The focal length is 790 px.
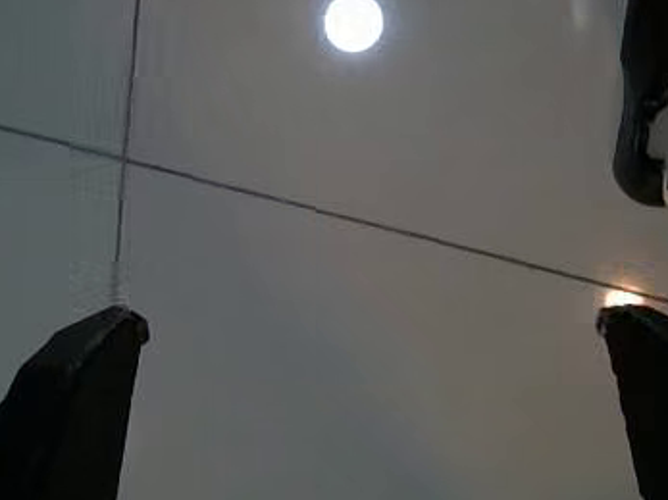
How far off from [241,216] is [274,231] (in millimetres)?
33

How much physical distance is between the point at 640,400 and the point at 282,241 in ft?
2.059

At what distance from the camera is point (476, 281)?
69.0 centimetres

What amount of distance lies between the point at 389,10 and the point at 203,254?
0.947 ft

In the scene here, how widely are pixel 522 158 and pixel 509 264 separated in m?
0.095

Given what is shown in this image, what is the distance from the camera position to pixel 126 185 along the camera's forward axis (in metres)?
0.737

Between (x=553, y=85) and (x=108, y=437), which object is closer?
(x=108, y=437)

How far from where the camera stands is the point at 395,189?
674 mm

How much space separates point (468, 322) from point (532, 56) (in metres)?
0.240

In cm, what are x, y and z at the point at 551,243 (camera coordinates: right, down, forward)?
(18.2, -0.6, 65.9)

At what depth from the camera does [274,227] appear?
0.717 metres

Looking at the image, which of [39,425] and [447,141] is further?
[447,141]

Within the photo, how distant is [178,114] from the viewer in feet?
2.284

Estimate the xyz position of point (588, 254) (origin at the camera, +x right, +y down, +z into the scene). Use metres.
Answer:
(0.211, 0.004, 0.655)

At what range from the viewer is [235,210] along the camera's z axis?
0.720m

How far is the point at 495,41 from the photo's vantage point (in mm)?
606

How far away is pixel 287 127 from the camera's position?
676mm

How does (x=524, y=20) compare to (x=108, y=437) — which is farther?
(x=524, y=20)

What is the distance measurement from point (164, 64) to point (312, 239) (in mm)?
202

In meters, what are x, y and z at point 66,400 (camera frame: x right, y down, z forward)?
(-0.027, 0.015, 0.079)

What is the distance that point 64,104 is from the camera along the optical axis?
0.716m
